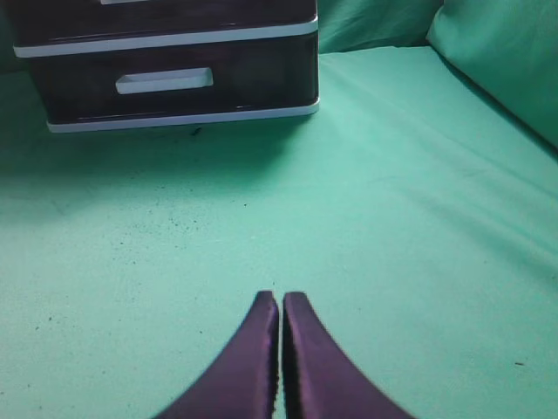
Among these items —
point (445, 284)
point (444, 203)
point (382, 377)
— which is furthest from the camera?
point (444, 203)

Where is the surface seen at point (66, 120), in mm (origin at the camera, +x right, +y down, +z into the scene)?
(-254, -87, 511)

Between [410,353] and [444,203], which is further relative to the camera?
[444,203]

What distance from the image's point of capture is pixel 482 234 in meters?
0.332

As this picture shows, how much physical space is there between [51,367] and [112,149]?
25.8cm

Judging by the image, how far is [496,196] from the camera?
0.364 metres

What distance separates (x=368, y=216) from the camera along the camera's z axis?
0.358 meters

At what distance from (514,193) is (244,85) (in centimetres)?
28.4

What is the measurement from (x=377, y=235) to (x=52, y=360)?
245 millimetres

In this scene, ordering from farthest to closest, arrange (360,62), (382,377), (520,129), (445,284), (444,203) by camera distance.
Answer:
(360,62), (520,129), (444,203), (445,284), (382,377)

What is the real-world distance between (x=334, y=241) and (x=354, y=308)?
0.064 m

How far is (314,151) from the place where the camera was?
17.19 inches

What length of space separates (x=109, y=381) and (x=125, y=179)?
211mm

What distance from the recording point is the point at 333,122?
478mm

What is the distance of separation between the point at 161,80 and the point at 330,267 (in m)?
0.266

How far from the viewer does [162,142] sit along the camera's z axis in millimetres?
474

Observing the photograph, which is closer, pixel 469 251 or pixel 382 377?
pixel 382 377

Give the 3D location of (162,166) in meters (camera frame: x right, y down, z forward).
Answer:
(-0.121, -0.028, 0.437)

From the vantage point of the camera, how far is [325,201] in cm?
37.6

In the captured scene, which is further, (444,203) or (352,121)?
(352,121)

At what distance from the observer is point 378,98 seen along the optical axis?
1.694 ft

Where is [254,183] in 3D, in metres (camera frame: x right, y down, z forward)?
(-0.025, -0.010, 0.403)

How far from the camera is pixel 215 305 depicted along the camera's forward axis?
0.301 metres
